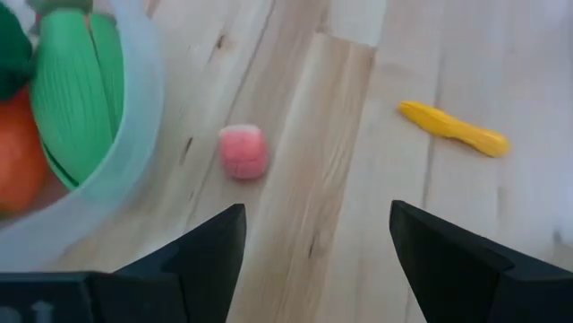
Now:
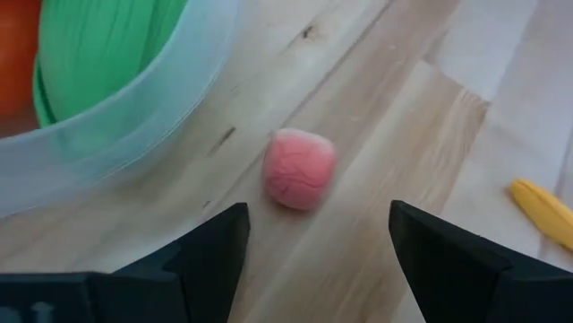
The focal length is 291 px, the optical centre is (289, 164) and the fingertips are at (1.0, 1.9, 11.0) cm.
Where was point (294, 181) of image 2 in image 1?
[240, 161]
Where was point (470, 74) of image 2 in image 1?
[356, 30]
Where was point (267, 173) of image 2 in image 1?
[223, 162]
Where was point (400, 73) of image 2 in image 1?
[301, 48]
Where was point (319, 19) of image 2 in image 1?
[226, 27]
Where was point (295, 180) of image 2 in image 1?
[241, 161]
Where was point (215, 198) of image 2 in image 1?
[195, 190]
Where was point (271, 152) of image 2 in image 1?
[220, 147]
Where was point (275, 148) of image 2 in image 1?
[221, 144]
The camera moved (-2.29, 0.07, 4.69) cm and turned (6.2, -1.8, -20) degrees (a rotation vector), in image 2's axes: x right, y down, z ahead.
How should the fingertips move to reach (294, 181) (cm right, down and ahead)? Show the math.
Match in image 1: (240, 161)
Lens distortion: small
Without the rotation = (240, 161) rotated by (-6.2, 1.8, 20) degrees = (248, 177)
Disparity in x = 248 - 294 = -46 px
Pixels from centre = 248 - 289 = -41 px
Depth = (focal length * move right - pixels from centre * move ahead) / disparity = (291 * (-2.29) - (-41) * 4.69) / (-46) = (-666.39 - (-192.29)) / (-46) = -474.1 / (-46) = 10.3 cm
Right of the camera = (x - centre x) * depth / focal length = (294 - 289) * 10.3 / 291 = 0.2 cm
Down from the camera = (y - centre y) * depth / focal length = (181 - 164) * 10.3 / 291 = 0.6 cm
Offset = (right, down, depth) - fingertips = (0.2, 0.6, 10.3) - (1.0, 1.9, 11.0) = (-0.8, -1.3, -0.7) cm
Would the fingertips close on that exact spot? maybe
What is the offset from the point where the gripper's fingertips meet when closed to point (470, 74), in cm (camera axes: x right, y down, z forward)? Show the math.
Match in image 1: (356, 30)
Lens distortion: small
Without the rotation = (356, 30) rotated by (-6.2, 1.8, 20) degrees = (398, 96)
Disparity in x = 398 - 470 = -72 px
Pixels from centre = 398 - 289 = 109 px
Depth = (focal length * move right - pixels from centre * move ahead) / disparity = (291 * (-2.29) - 109 * 4.69) / (-72) = (-666.39 - 511.21) / (-72) = -1177.6 / (-72) = 16.4 cm
Right of the camera ≈ 10.3 cm
Down from the camera ≈ -5.2 cm
Offset = (right, down, depth) - fingertips = (10.3, -5.2, 16.4) - (1.0, 1.9, 11.0) = (9.3, -7.1, 5.4) cm
Would the fingertips close on that exact spot? no
